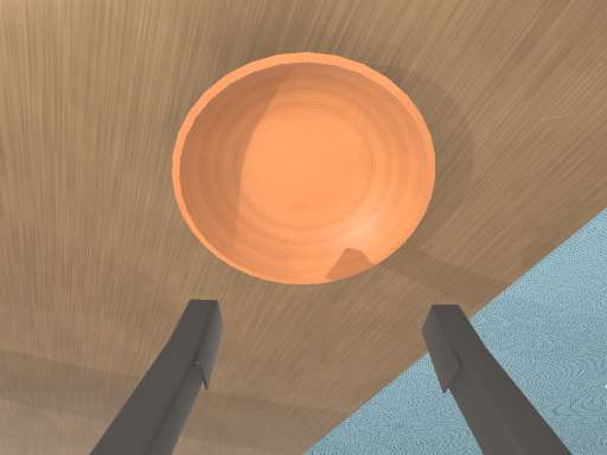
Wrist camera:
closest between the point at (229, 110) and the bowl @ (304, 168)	The point at (229, 110).
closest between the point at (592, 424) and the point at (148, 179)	The point at (148, 179).
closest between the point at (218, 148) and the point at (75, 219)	The point at (218, 148).
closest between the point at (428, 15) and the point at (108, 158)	The point at (428, 15).
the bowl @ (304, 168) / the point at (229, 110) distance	0.045 metres.
